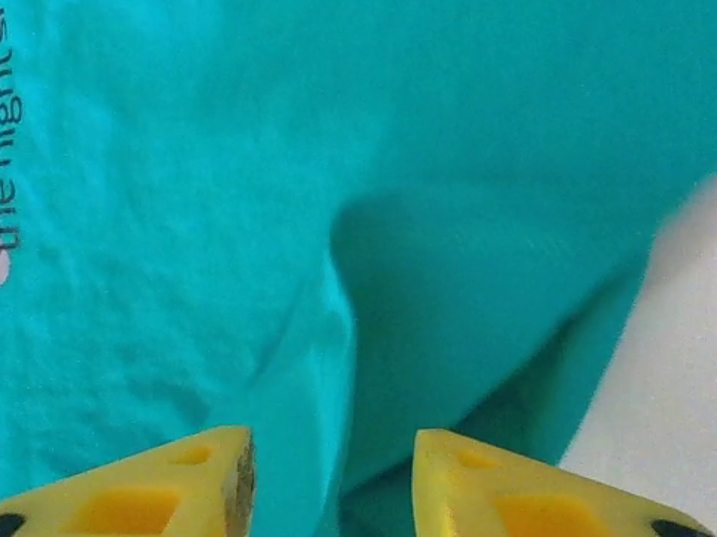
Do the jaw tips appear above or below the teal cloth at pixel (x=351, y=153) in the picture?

Below

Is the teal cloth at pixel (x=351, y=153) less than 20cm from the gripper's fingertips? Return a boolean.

True

